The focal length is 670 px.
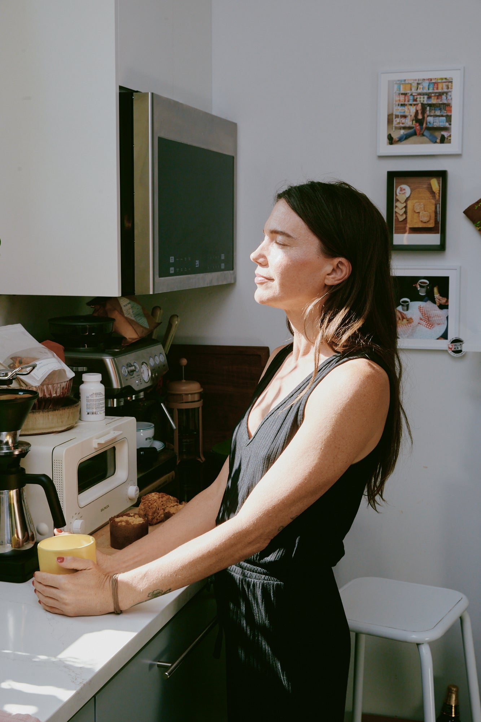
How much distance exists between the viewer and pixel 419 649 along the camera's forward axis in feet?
5.28

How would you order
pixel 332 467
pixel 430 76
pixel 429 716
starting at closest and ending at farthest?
1. pixel 332 467
2. pixel 429 716
3. pixel 430 76

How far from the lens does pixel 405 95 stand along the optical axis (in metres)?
2.14

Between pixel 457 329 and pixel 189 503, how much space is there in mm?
1191

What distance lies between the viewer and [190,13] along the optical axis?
209 centimetres

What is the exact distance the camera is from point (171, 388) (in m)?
2.25

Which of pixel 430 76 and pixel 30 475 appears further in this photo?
pixel 430 76

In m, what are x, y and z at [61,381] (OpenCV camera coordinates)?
(-0.41, 0.05, 1.55)

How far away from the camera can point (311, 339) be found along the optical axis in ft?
4.30

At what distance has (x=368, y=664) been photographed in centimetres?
238

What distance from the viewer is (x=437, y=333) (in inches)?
87.2

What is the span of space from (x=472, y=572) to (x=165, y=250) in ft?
4.87

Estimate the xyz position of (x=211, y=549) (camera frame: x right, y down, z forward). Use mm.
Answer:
(-48, 311, 1105)

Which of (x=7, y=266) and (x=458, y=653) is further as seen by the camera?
(x=458, y=653)

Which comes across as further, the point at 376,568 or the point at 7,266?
the point at 376,568

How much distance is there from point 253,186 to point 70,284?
0.89m

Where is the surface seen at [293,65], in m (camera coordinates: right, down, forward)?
(0.18, -0.98, 2.24)

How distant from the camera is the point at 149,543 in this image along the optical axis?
1.34 m

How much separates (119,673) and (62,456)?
47 centimetres

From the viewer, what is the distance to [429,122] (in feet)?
7.01

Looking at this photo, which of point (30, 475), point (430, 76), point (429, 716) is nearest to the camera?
point (30, 475)

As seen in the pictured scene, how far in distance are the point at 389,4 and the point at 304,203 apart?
1274mm

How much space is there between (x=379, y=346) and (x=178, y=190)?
0.89 m
